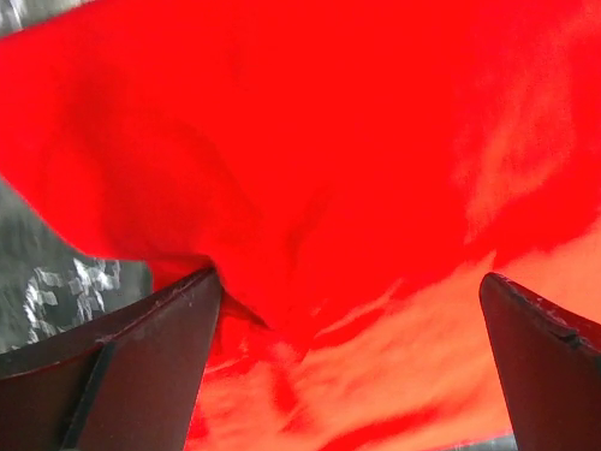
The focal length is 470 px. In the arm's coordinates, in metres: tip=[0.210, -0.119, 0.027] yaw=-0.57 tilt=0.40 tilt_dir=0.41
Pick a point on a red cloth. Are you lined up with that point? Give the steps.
Red cloth: pixel (361, 119)
Going straight down, the gripper lands at: (342, 261)
Gap right in the picture: about 0.006 m
Gap up in the picture: about 0.048 m
Picture right, in the arm's axes = (cos(yaw), sin(yaw)) = (cos(-0.57), sin(-0.57)) = (0.842, -0.540)
Picture up, in the arm's axes = (-sin(yaw), cos(yaw)) = (0.540, 0.842)
Move = gap right * picture right + gap up * picture up = 0.006 * (0.842, -0.540) + 0.048 * (0.540, 0.842) = (0.031, 0.037) m
Target = tip + move = (0.210, -0.119) + (0.031, 0.037) = (0.241, -0.082) m
Length of the move = sqrt(0.031^2 + 0.037^2) = 0.048 m
Lined up (within 0.02 m)? 0.048 >= 0.02, so no
